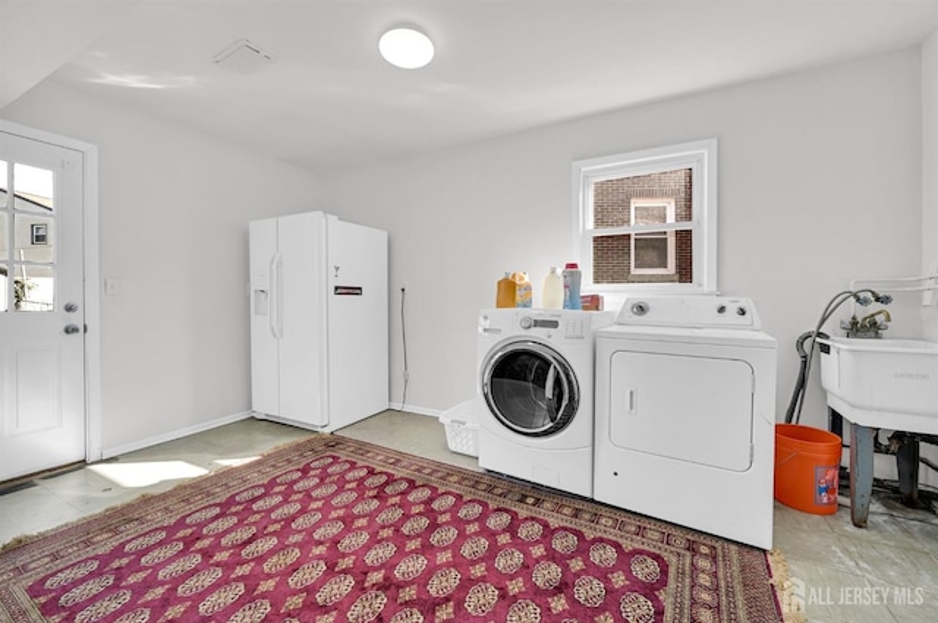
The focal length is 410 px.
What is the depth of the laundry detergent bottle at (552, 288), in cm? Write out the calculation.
Edges: (552, 266), (552, 310)
Real size ≈ 28.6 cm
Size in pixels = 310 - 266 = 44 px
Distance from the camera = focal length × real size / size in pixels = 410 × 28.6 / 44 = 266.5 cm
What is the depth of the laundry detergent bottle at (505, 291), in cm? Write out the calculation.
Edges: (507, 273), (507, 308)
Real size ≈ 22.7 cm
Size in pixels = 308 - 273 = 35 px
Distance from the camera = focal length × real size / size in pixels = 410 × 22.7 / 35 = 265.9 cm
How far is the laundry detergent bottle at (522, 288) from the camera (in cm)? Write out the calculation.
Edges: (521, 272), (525, 308)
Real size ≈ 22.9 cm
Size in pixels = √((525 - 521)² + (308 - 272)²) = 36 px
Distance from the camera = focal length × real size / size in pixels = 410 × 22.9 / 36 = 260.8 cm
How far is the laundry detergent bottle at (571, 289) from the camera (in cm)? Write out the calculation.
Edges: (572, 262), (571, 310)
Real size ≈ 29.1 cm
Size in pixels = √((572 - 571)² + (310 - 262)²) = 48 px
Distance from the camera = focal length × real size / size in pixels = 410 × 29.1 / 48 = 248.6 cm
